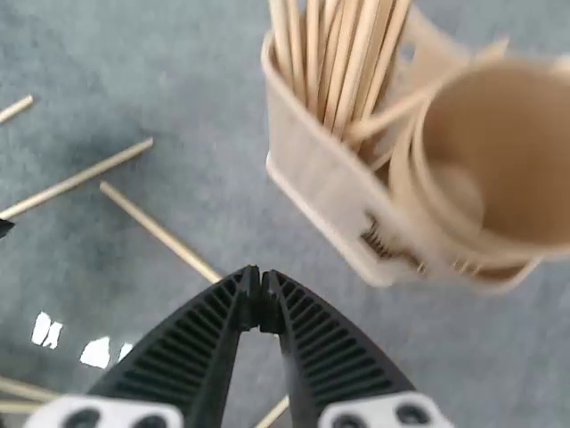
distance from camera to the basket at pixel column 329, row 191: 235 mm
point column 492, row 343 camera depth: 313 mm
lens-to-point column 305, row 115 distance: 176 mm
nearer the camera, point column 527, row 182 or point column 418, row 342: point column 527, row 182
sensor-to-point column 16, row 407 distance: 280 mm
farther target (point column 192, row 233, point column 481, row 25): point column 481, row 25
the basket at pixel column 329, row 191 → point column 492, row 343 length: 192 mm
